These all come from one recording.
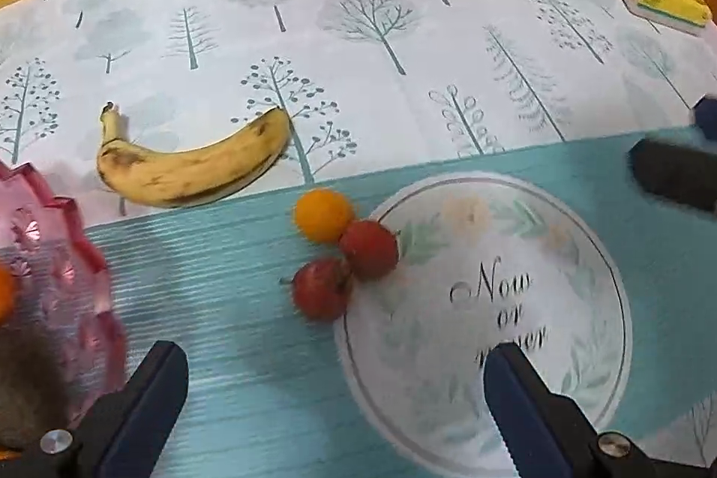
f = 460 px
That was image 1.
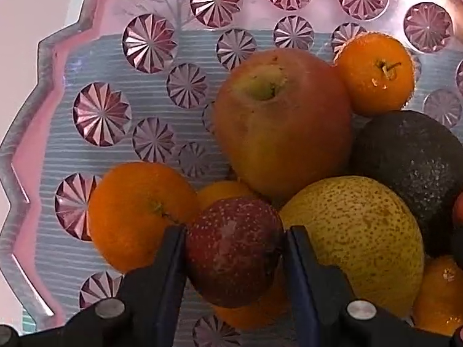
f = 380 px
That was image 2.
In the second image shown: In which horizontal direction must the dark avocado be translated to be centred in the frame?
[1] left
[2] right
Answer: [1]
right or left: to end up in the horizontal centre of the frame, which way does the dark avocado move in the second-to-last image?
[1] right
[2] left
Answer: [1]
